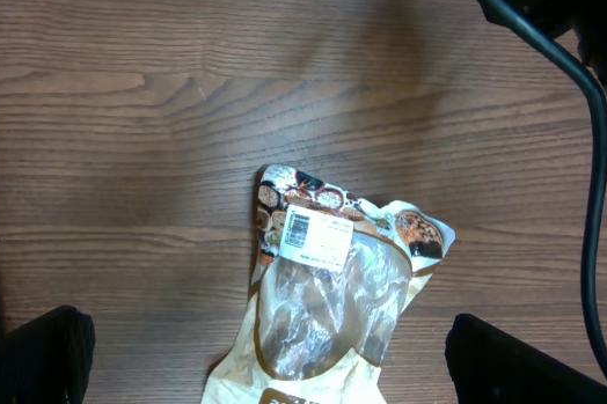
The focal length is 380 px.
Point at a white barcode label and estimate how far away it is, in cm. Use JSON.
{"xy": [317, 232], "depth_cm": 27.1}
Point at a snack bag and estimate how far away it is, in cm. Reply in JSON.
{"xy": [351, 254], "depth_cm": 27.2}
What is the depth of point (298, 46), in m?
0.311
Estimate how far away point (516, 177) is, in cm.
33.5
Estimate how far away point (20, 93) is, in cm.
29.1
